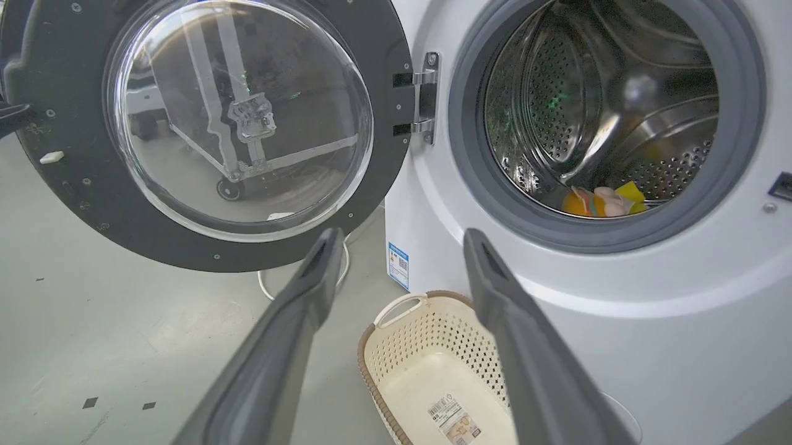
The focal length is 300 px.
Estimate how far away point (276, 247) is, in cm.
48.1
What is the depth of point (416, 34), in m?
0.45
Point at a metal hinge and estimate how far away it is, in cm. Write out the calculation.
Location: (424, 79)
Edge pixels: (422, 133), (427, 53)
Span in the image = √((427 − 422)² + (133 − 53)²) = 80 px
Physical span ≈ 12.2 cm
Distance from the camera = focal length × physical span / span in the image = 300 × 12.2 / 80 = 45.8 cm
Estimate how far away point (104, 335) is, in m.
0.68
